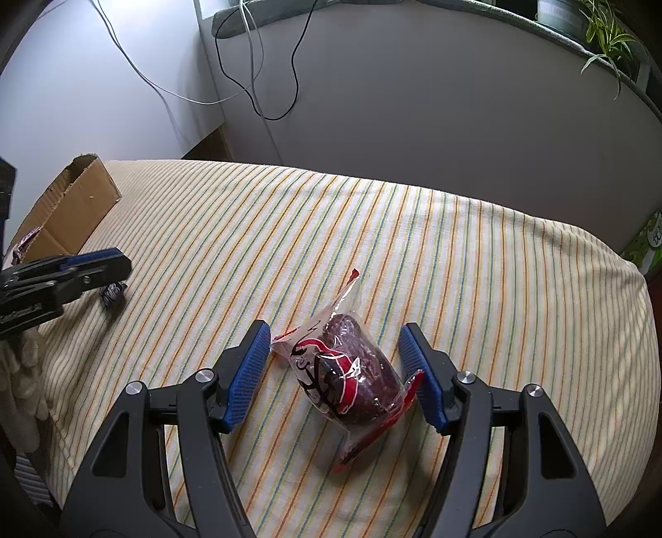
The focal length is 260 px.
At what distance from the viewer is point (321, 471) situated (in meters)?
0.09

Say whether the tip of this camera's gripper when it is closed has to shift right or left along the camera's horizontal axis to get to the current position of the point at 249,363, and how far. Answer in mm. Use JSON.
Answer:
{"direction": "left", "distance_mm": 33}

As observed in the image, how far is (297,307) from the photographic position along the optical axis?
135mm

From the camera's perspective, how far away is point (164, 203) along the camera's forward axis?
0.20 m

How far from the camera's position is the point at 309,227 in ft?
0.54

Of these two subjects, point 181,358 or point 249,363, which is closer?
point 249,363

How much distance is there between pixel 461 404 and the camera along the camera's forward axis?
2.59 inches

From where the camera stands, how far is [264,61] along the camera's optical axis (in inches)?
15.65

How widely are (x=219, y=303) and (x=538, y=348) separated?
19.0 centimetres

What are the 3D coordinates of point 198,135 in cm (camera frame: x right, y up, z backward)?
(-33.8, 31.7, -52.2)

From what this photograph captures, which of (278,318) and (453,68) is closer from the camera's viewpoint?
(278,318)

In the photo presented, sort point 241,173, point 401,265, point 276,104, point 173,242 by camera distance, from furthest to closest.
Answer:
1. point 276,104
2. point 241,173
3. point 173,242
4. point 401,265

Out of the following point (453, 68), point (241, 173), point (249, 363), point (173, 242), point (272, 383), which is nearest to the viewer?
point (249, 363)

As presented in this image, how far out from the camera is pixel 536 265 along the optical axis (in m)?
0.13

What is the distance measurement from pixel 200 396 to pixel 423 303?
0.11 meters

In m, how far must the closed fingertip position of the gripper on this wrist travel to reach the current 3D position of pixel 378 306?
0.03

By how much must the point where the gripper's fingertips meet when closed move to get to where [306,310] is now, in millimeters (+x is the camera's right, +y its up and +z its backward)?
(-15, 10, -5)

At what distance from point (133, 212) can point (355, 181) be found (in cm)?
22.1

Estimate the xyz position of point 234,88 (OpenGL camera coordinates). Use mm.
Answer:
(-235, 414, -472)

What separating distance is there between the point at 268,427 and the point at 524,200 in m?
0.60

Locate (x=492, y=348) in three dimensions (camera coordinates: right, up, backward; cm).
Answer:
(8.4, -4.6, -11.0)

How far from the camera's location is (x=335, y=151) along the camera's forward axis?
54.4 cm

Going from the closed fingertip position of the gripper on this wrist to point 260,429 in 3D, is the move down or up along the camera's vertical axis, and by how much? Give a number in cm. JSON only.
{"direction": "down", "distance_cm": 4.4}

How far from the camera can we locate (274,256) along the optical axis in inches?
6.10

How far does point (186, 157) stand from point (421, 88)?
1.934 feet

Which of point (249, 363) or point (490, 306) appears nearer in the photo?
point (249, 363)

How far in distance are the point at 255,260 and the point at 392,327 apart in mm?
91
